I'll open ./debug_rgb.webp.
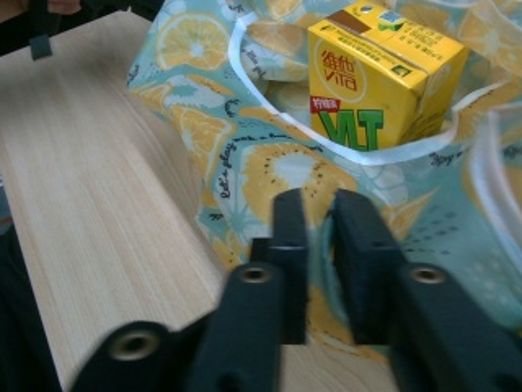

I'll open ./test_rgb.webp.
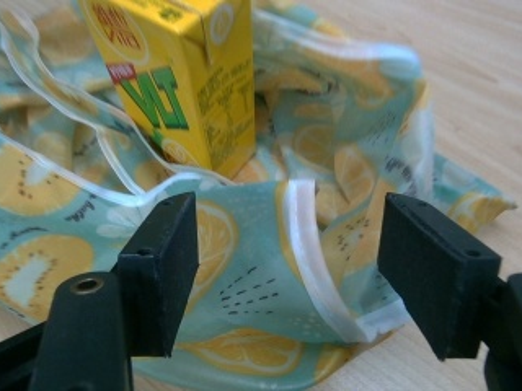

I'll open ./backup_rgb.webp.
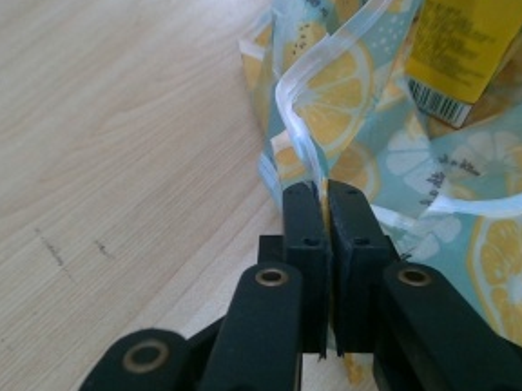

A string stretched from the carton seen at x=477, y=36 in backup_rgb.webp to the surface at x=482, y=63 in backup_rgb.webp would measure 1.4 centimetres.
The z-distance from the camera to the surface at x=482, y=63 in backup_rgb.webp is 17.1 centimetres.
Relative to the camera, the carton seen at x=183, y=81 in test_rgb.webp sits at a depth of 14.6 centimetres.
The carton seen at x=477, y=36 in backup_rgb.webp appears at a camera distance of 16.3 centimetres.
